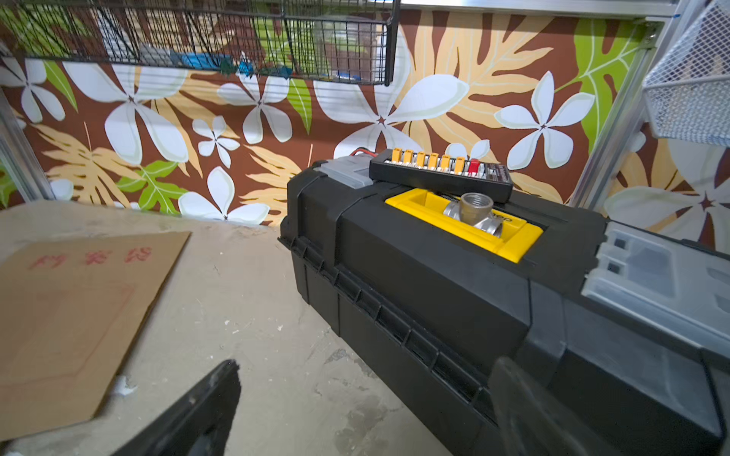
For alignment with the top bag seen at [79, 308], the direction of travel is left.
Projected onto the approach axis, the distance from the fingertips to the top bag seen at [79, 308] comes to 19.1 cm.
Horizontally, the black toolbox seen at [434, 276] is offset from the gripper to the right.
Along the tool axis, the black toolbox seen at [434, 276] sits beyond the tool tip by 8.7 cm.
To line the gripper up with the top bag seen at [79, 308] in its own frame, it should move 37.6 cm left and 15.2 cm down.
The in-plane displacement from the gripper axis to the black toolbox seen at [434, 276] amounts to 4.9 cm right and 2.3 cm down.
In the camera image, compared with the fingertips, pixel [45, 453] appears lower.
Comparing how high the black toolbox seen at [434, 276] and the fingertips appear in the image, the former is higher.
